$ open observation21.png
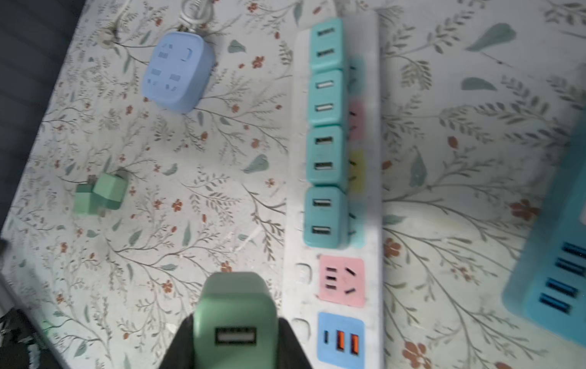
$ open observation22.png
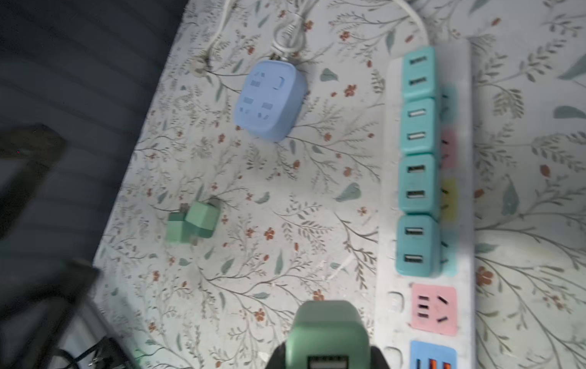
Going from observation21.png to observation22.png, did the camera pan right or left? Left
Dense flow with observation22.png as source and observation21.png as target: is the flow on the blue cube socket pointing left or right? Left
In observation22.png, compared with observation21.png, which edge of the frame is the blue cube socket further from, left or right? Left
